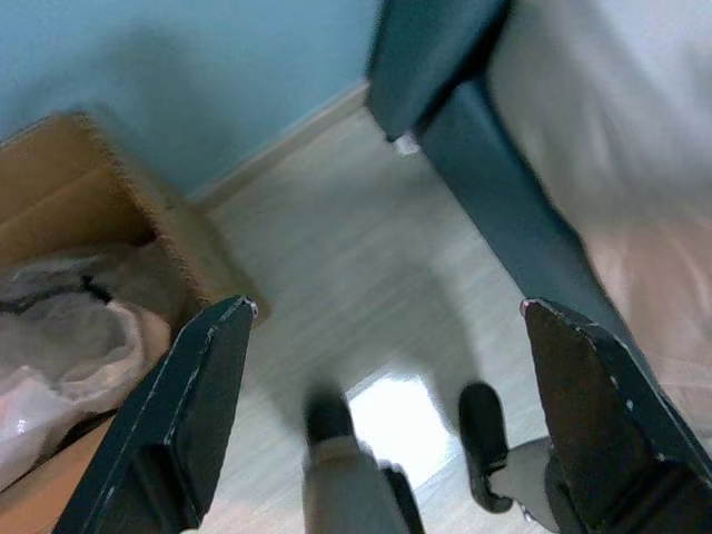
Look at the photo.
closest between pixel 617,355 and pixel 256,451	Pixel 617,355.
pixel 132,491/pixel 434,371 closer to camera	Pixel 132,491.
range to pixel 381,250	72.4 cm.
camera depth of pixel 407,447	69.6 cm.
